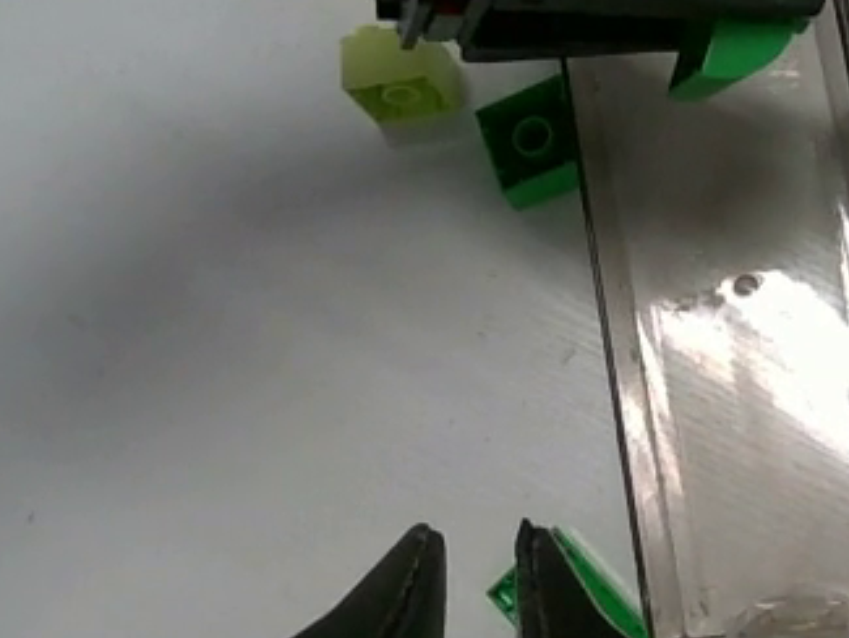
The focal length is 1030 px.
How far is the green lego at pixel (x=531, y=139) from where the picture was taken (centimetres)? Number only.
34.0
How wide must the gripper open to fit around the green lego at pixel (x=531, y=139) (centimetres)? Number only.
2.9
